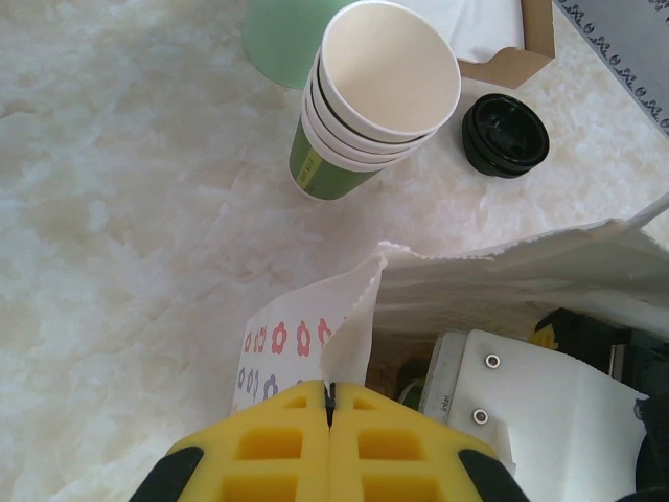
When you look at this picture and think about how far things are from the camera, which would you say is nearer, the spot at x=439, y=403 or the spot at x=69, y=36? the spot at x=439, y=403
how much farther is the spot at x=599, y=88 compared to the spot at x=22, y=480 9.7 inches
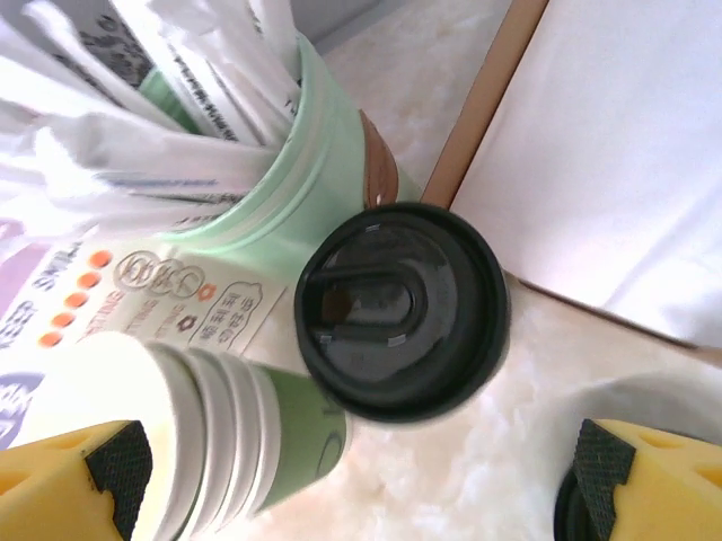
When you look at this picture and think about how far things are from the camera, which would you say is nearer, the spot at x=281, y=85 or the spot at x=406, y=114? the spot at x=281, y=85
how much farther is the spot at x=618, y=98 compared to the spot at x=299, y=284 2.6 inches
